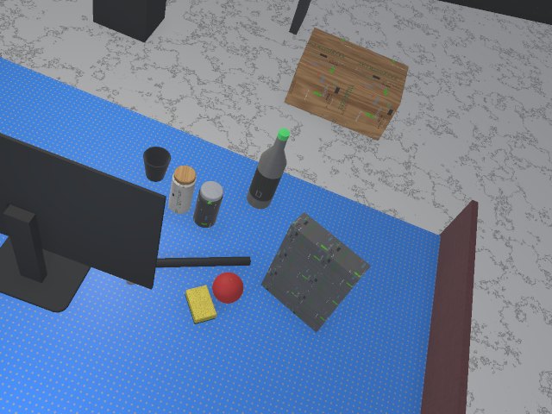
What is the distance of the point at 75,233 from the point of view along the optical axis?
43.80 inches

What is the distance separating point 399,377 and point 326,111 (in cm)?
168.5

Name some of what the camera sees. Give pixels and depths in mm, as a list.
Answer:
- cup (156, 159): 1563 mm
- monitor (71, 226): 1095 mm
- jar (208, 203): 1409 mm

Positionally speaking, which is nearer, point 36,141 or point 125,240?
point 125,240

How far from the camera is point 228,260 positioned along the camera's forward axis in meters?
1.440

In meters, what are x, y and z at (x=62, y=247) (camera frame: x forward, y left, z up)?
(1.178, 0.477, -0.091)

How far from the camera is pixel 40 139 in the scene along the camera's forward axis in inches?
60.70

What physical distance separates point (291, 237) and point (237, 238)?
319mm

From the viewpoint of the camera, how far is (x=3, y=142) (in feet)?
3.067

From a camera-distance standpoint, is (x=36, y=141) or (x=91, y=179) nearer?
(x=91, y=179)

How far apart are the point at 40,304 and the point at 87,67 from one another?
5.496 ft

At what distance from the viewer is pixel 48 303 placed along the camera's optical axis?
1.265 meters

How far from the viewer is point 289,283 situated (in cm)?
135.3

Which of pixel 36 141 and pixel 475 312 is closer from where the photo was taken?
pixel 36 141

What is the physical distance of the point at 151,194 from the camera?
0.935 meters

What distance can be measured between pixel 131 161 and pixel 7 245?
421 mm

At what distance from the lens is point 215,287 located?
1351mm

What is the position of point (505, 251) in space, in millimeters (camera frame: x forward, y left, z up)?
(2606, -1135, -219)
